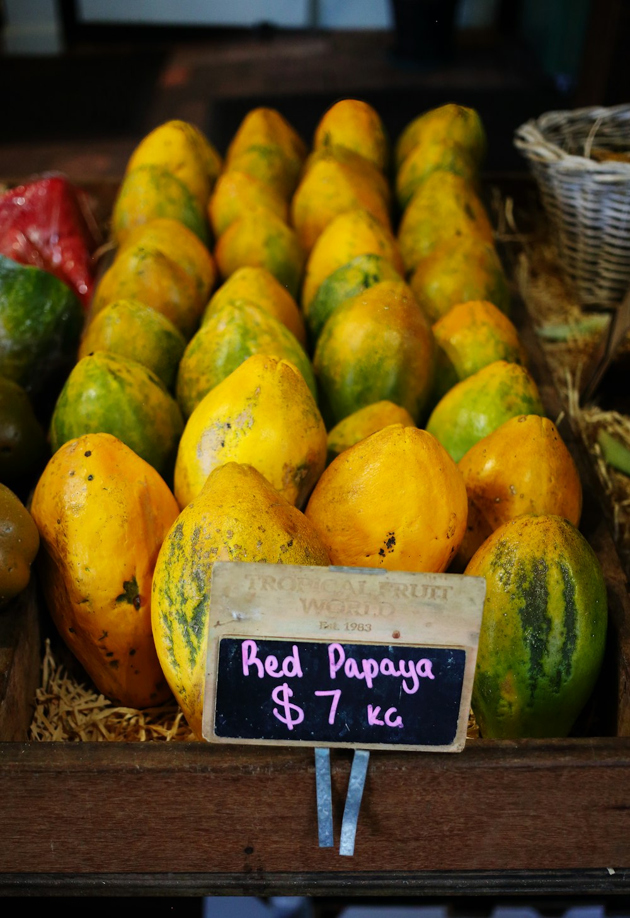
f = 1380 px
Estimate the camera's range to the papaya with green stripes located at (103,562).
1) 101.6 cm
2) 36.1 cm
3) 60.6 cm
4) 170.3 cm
1
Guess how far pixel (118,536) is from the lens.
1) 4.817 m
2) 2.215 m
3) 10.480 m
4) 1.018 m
4
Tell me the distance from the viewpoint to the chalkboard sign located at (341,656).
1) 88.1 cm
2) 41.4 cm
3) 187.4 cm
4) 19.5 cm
1
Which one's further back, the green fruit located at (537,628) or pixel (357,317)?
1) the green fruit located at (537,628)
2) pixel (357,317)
2
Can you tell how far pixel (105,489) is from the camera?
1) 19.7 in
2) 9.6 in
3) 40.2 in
3
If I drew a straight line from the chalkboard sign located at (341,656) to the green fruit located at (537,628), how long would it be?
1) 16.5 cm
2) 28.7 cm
1
